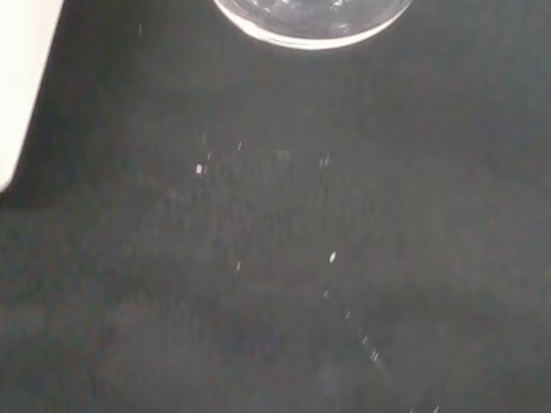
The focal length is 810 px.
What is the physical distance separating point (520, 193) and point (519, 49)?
0.06 meters

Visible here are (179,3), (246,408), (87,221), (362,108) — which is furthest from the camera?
(179,3)

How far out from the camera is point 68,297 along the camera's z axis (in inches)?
8.07

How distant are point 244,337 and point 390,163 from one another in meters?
0.07

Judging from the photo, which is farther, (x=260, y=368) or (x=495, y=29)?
(x=495, y=29)

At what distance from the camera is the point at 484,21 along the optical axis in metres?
0.28

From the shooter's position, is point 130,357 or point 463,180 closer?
point 130,357

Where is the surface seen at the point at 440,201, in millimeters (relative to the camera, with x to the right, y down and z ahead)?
(47, -1, 232)

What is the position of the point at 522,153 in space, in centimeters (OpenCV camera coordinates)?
(7.5, -1.6, 24.5)

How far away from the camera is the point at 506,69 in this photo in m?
0.27

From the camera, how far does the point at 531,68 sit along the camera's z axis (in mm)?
268

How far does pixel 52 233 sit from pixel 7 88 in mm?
41

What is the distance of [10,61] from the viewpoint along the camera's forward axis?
0.20 metres

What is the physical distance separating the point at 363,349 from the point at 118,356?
6.0 centimetres

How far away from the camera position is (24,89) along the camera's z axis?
206 millimetres

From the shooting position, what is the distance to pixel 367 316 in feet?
0.68

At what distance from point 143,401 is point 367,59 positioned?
134mm

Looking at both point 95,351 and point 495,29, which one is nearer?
point 95,351

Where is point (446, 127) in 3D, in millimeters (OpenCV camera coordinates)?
(52, -24, 249)

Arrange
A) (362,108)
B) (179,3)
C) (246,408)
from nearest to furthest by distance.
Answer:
(246,408), (362,108), (179,3)

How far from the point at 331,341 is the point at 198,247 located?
1.72 inches

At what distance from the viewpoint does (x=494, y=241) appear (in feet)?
0.74

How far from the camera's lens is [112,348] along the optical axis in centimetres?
19.8
